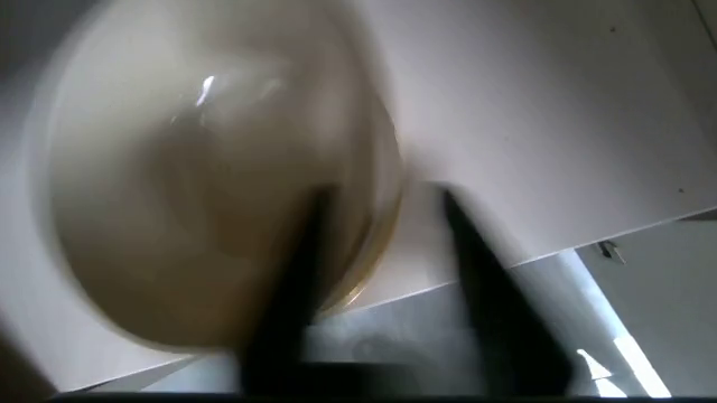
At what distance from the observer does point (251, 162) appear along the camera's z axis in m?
0.161

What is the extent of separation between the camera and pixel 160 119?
156 millimetres
